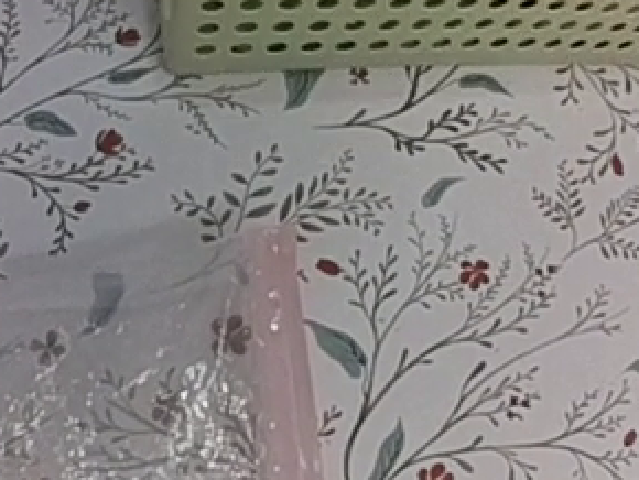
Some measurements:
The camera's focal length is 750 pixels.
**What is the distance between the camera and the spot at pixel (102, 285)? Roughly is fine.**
275 mm

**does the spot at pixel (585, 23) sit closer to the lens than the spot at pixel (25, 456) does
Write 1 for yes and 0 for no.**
0

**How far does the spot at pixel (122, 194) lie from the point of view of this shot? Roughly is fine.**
289 mm

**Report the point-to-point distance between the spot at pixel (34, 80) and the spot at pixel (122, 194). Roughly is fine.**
67 mm

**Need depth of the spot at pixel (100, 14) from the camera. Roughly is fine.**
317 mm

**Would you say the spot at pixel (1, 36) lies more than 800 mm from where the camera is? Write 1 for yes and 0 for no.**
0

